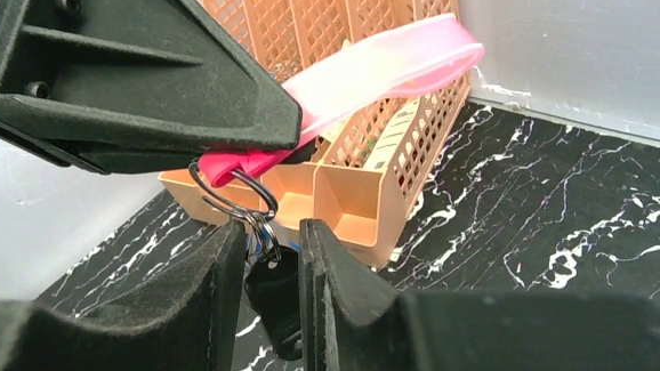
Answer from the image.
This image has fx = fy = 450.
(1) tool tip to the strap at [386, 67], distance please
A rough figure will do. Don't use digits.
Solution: Six centimetres
